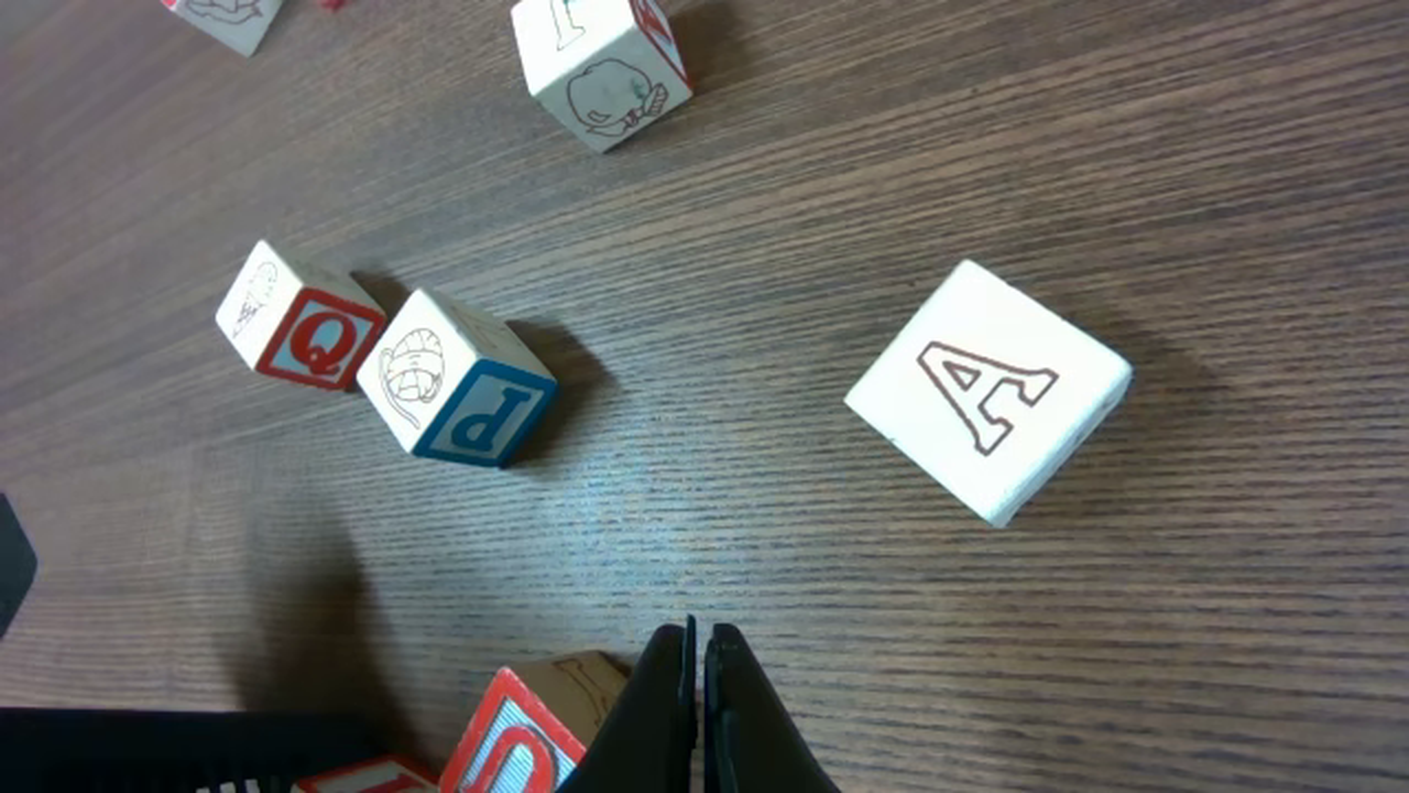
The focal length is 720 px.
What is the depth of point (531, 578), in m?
0.177
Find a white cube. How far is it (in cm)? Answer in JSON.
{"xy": [456, 384], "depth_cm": 15.9}
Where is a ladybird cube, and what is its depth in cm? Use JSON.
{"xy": [300, 320], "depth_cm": 20.0}
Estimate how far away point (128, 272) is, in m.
0.307
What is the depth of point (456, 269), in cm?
21.0
